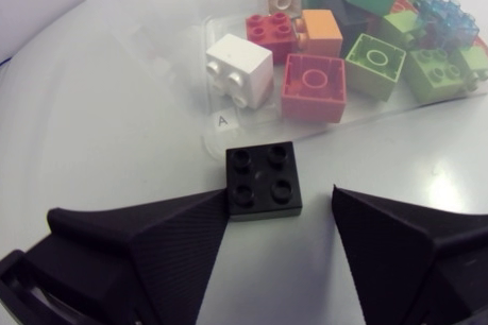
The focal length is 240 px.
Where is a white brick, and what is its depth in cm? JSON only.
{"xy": [239, 67], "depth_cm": 11.3}
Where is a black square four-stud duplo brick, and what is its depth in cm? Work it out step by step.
Location: (265, 180)
Opposite edges: (259, 145), (266, 216)
Apparent size = √((266 − 259)² + (216 − 145)²) = 71 px
Actual size ≈ 3.2 cm
Depth = focal length × actual size ÷ apparent size = 240 × 3.2 ÷ 71 = 10.8 cm
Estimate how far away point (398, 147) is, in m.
0.13
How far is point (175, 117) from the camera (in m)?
0.14
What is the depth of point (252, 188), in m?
0.10
